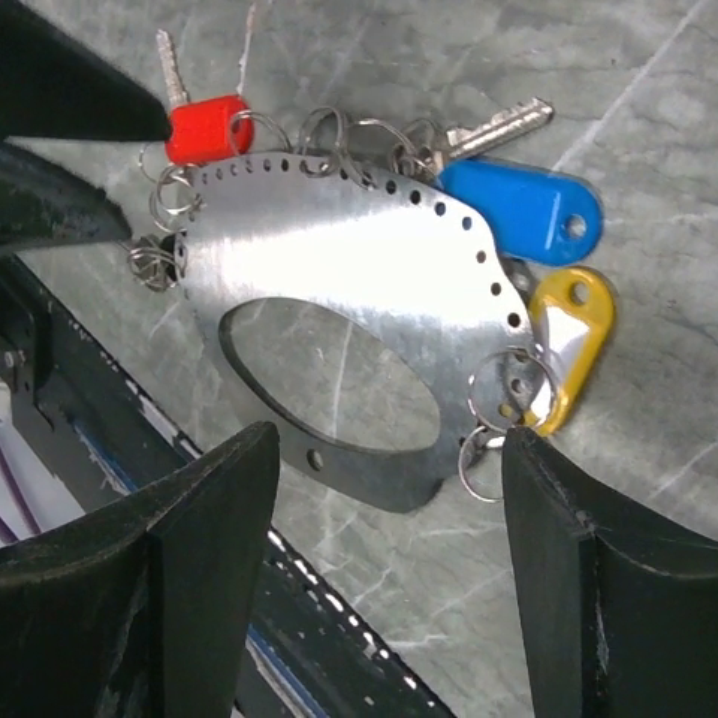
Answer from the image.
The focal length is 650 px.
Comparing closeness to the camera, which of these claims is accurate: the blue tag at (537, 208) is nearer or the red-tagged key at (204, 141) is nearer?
the blue tag is nearer

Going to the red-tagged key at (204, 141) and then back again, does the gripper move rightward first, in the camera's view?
no

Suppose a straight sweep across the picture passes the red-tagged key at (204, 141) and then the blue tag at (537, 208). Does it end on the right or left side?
right

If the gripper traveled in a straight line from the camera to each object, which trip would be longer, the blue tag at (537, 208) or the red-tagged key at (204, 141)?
the red-tagged key

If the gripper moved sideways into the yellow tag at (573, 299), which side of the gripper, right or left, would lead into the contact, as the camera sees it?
right

